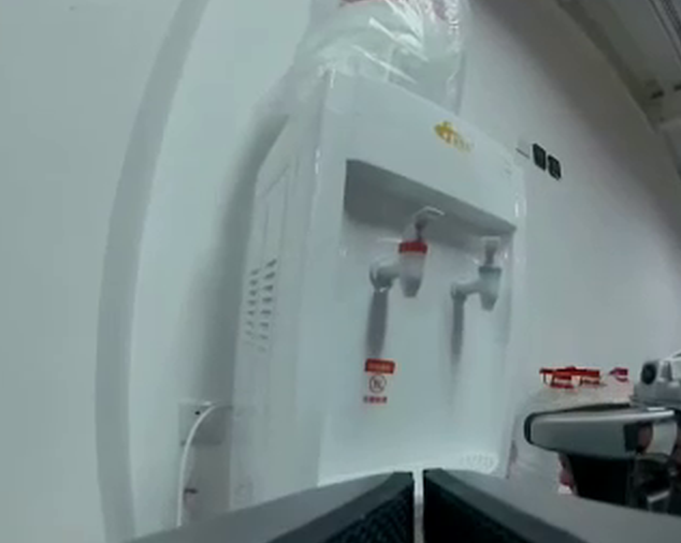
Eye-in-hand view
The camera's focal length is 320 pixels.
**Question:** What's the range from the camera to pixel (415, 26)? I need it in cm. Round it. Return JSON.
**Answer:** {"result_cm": 41}

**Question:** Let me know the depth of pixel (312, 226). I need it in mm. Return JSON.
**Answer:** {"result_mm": 266}

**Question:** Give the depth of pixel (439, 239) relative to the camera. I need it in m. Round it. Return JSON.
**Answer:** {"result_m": 0.37}

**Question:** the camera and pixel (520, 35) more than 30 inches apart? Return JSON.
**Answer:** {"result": true}

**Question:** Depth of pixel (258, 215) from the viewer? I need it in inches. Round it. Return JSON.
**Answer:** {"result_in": 19}

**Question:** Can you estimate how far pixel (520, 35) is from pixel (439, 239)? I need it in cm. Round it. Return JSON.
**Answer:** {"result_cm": 180}

